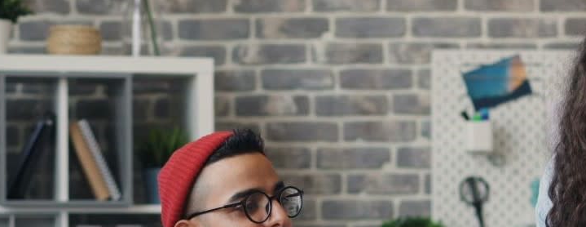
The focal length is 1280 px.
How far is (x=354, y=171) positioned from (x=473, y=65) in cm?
54

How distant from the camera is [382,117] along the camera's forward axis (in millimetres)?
4355

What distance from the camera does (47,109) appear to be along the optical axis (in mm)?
3998

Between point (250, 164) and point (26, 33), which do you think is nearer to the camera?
point (250, 164)

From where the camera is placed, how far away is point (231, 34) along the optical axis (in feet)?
14.2

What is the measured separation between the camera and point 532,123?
4.36 metres

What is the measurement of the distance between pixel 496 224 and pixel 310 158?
2.21 ft

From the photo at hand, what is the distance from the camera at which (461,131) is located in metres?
4.34

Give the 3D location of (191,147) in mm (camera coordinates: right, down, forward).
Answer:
(-176, 59, 2248)

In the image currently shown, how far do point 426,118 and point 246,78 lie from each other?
0.63 metres

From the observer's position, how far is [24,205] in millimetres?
3848

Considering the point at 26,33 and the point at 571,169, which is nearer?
the point at 571,169

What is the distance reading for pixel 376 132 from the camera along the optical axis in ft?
14.3

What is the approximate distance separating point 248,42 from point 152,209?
710 mm

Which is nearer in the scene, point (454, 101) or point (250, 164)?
point (250, 164)

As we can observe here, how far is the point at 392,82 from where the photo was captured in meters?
4.35

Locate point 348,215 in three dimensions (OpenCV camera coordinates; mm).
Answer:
(188, 345, 4350)

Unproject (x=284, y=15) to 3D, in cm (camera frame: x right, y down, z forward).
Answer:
(-3, -33, 433)

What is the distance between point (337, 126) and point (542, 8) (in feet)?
2.65

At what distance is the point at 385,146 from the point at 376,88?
0.66 feet

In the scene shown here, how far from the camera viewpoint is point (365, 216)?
435 centimetres
